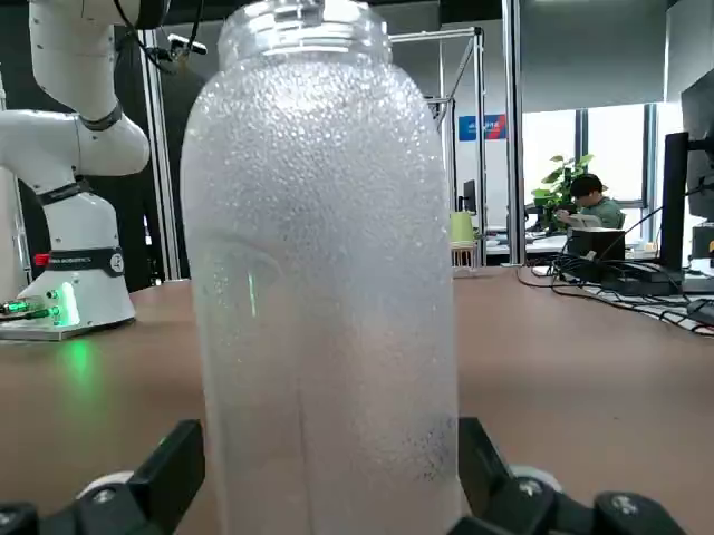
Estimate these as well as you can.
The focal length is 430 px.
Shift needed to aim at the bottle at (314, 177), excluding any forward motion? 0.1 in left and 3.3 in up.
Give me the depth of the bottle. The depth is 4.5 in.
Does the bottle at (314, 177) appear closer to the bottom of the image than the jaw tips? No.
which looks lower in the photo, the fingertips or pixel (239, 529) Pixel (239, 529) is lower in the photo.
